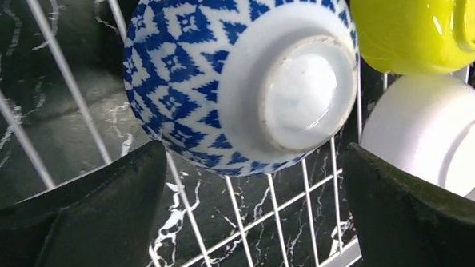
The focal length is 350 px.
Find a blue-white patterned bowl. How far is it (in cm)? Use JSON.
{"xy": [242, 53], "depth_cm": 11.7}
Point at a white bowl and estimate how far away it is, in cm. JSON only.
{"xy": [428, 133], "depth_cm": 22.1}
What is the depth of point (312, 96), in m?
0.128
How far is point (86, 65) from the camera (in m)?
0.182
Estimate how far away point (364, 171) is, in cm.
11.6
